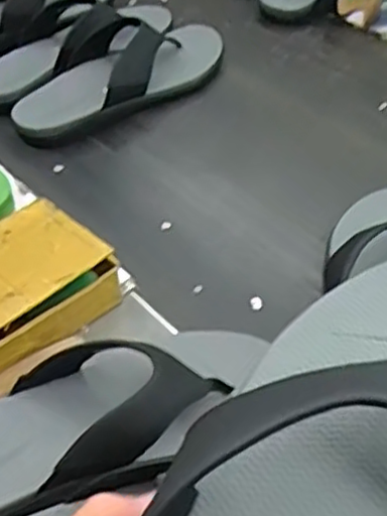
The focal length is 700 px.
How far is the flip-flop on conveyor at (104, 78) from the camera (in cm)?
81.2
